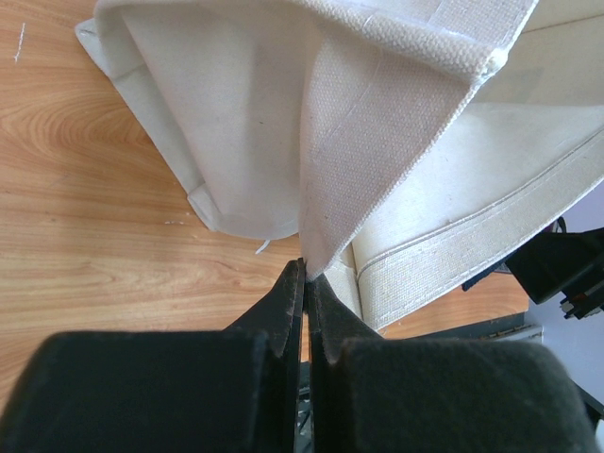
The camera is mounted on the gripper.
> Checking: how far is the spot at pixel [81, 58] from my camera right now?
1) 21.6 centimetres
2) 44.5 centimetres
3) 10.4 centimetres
1)
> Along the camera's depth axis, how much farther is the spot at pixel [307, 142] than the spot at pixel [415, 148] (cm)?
2.0 centimetres
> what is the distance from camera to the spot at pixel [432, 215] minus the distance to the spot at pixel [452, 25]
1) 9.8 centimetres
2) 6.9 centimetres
1)
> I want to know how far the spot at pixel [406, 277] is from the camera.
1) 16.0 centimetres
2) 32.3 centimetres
1)
